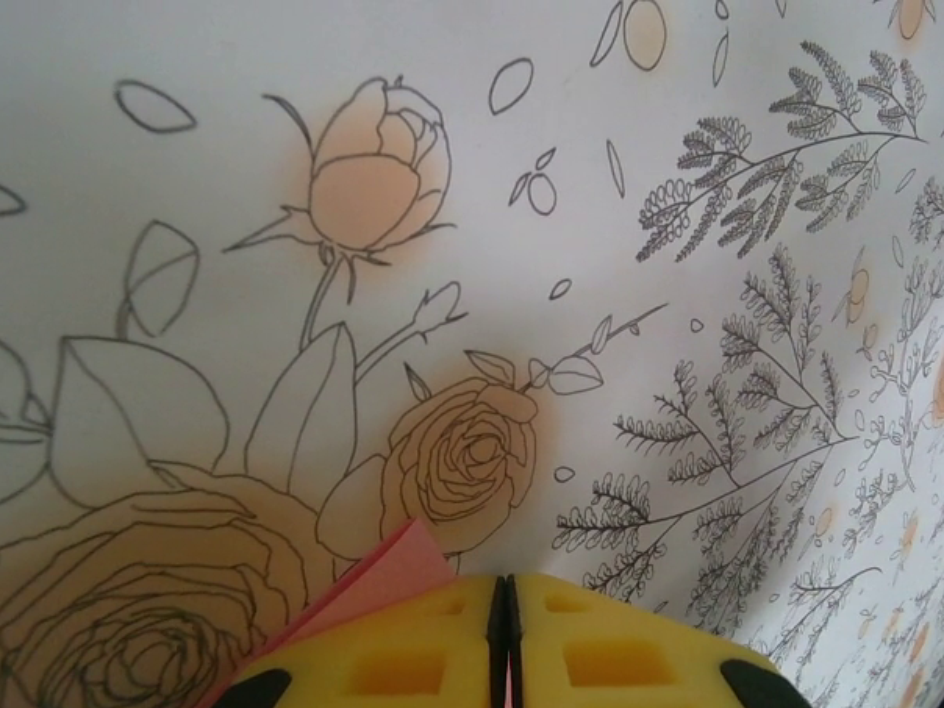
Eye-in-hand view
<question>State the distance between the gripper fingertips and the pink paper at [405, 566]. Give it in cm. Roughly is fine. Write numbers in words.</question>
<answer>two centimetres</answer>
<question>Which direction, up or down in its own view, must the hand go to point right at the orange printed rose at [454, 472]?</question>
<answer>up</answer>
